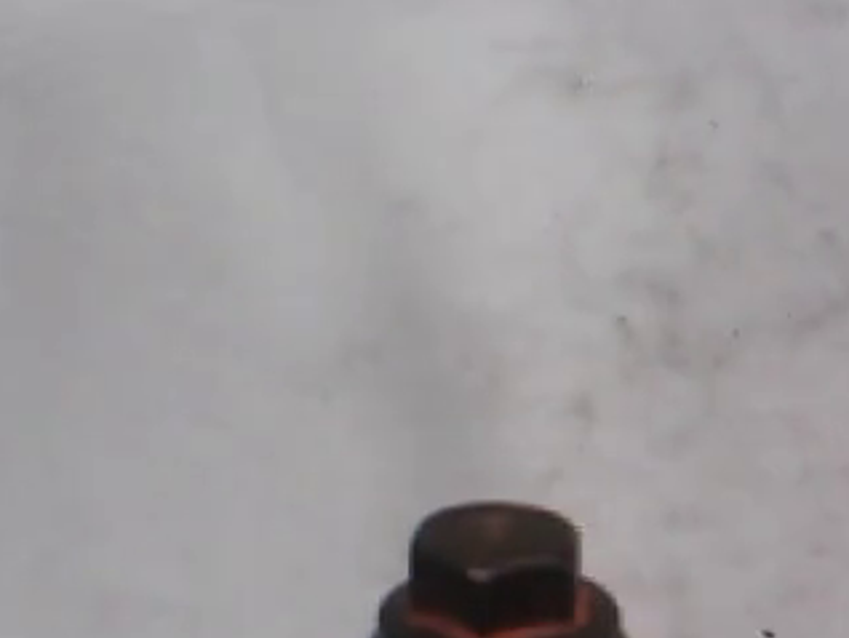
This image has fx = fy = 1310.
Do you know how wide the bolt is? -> 0.014 m
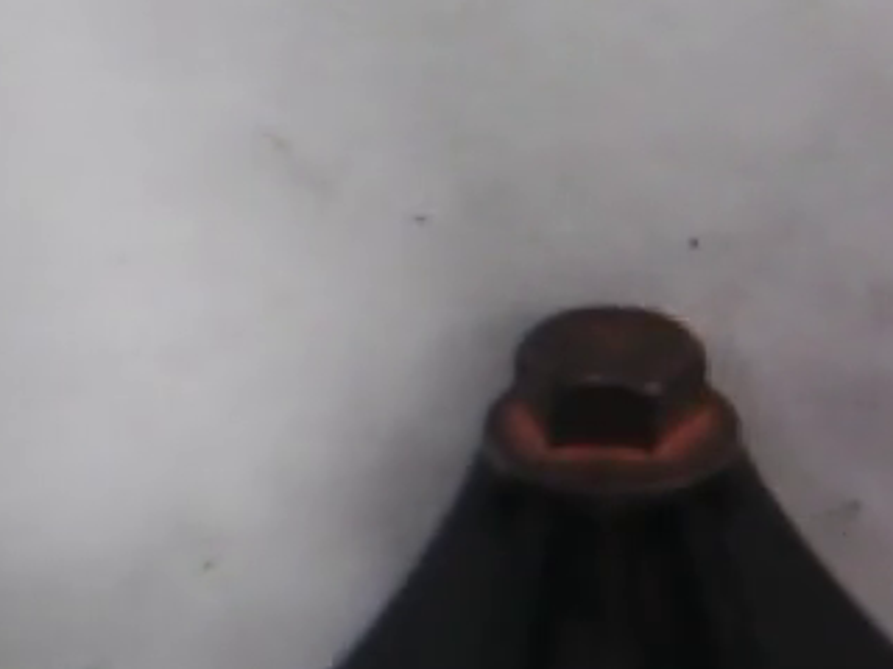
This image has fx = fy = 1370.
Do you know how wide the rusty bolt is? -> 0.019 m
